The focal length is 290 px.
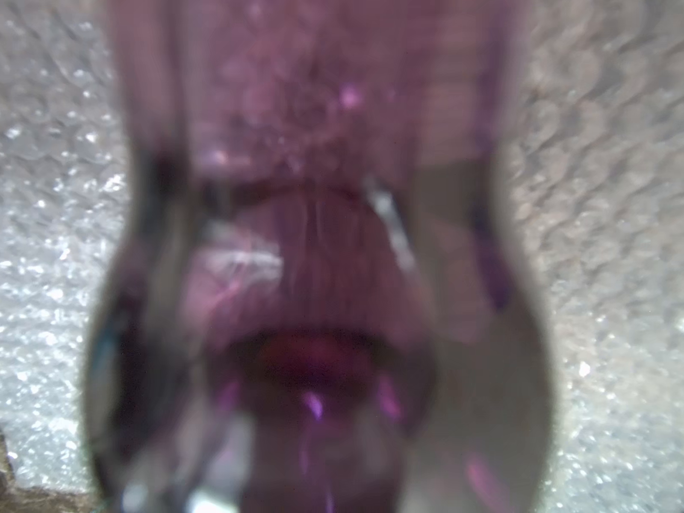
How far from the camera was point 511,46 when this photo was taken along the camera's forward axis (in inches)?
2.70

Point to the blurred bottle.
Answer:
[314, 222]

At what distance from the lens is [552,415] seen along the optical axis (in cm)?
11.3

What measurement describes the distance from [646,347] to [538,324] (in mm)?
36

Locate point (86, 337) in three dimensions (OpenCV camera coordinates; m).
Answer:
(-0.101, 0.030, 0.107)

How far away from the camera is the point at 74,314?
103mm

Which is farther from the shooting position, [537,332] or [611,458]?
[611,458]

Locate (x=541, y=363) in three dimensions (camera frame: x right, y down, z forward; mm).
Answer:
(68, 34, 103)

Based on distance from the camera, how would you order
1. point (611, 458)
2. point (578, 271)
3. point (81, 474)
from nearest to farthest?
point (578, 271)
point (611, 458)
point (81, 474)

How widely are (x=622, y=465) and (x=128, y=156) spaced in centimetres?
20.7

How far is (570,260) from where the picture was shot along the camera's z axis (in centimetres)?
8.9

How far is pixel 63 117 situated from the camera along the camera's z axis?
0.249 ft

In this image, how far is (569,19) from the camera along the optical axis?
0.219 feet

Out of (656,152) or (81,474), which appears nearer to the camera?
(656,152)

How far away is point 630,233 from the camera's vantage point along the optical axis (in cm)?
8.5

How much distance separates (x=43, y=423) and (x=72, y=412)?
0.067 feet

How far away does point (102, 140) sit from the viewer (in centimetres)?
7.8

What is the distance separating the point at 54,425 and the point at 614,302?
0.23 m
